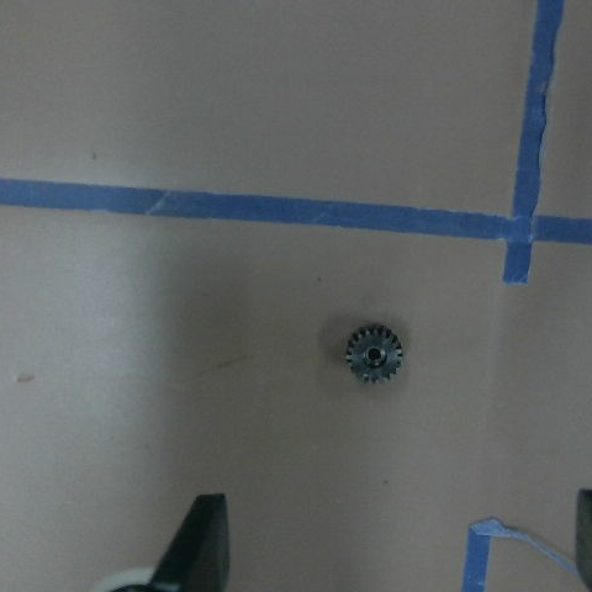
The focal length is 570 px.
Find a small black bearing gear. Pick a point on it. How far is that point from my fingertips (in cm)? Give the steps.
Where the fingertips would meet: at (397, 502), depth: about 16.0 cm
Small black bearing gear: at (373, 354), depth: about 22.4 cm
Forward = object depth - fingertip depth = 22.4 - 16.0 = 6.4 cm
Right of the fingertips: about -0.5 cm
Down from the fingertips: about -3.5 cm
Straight-line distance = sqrt(forward^2 + right^2 + down^2) = sqrt(6.4^2 + (-0.5)^2 + (-3.5)^2) = 7.3 cm
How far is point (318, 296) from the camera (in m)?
0.224
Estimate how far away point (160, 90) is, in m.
0.209
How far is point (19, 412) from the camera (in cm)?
23.1
